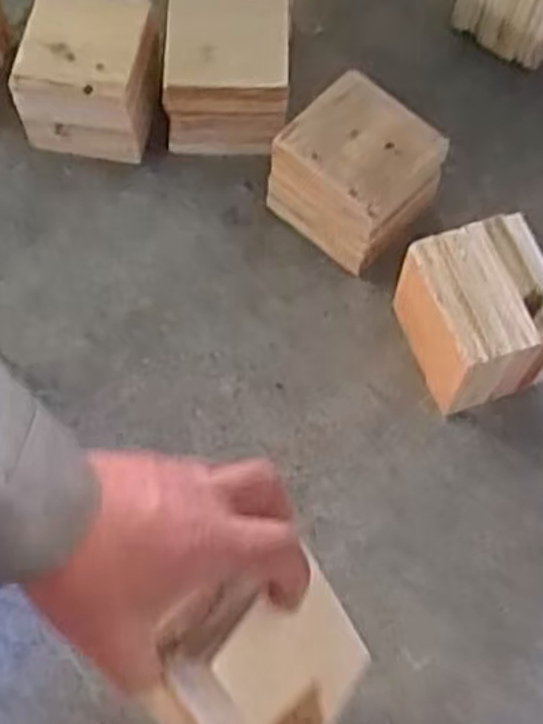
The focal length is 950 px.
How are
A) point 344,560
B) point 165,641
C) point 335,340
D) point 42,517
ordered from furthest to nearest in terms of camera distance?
point 335,340 → point 344,560 → point 165,641 → point 42,517

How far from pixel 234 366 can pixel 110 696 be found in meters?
0.241

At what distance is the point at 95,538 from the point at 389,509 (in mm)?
277

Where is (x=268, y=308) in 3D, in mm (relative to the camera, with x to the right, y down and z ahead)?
(-3, -40, 706)

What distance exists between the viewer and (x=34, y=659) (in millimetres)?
603

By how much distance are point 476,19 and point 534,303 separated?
339 mm

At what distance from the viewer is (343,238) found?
702mm

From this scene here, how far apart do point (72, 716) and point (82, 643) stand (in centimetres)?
18.4

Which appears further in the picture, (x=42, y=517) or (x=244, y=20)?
(x=244, y=20)

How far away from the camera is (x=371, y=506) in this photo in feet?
2.121

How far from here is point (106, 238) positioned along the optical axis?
73.2 centimetres

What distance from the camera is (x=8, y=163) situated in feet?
2.473

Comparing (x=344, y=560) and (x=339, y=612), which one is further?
(x=344, y=560)

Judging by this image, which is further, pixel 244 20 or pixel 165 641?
pixel 244 20

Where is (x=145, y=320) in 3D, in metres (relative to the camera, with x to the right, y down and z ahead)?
(-0.095, -0.031, 0.705)

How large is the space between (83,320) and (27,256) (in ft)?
0.230

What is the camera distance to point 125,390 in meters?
0.684

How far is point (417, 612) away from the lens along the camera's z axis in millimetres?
623

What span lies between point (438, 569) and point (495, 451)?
9.3 centimetres

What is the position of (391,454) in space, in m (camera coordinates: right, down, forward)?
(0.083, 0.065, 0.661)

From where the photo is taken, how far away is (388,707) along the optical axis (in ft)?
1.942

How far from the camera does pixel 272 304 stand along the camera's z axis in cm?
71.0

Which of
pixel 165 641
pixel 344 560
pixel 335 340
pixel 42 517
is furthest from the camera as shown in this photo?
pixel 335 340
